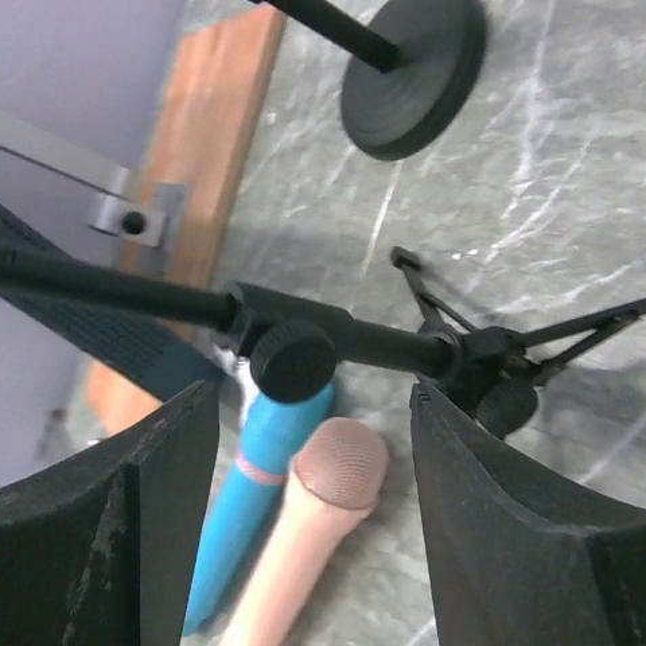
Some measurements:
### Give me the side offset to the mic at (338, 467), measured from the fingertips. Tell me briefly.
About 0.7cm to the right, I think.

### what's the forward distance to the mic at (338, 467) from the fingertips along the gripper's axis
Tell me briefly.
Looks like 4.8cm.

### does the gripper's pointing line pass within 3cm of the stand at (417, 50)
Reply YES or NO.
NO

### Guess how far the stand at (417, 50) is from the lens. Tell me briefly.
Roughly 33.4cm from the viewpoint.

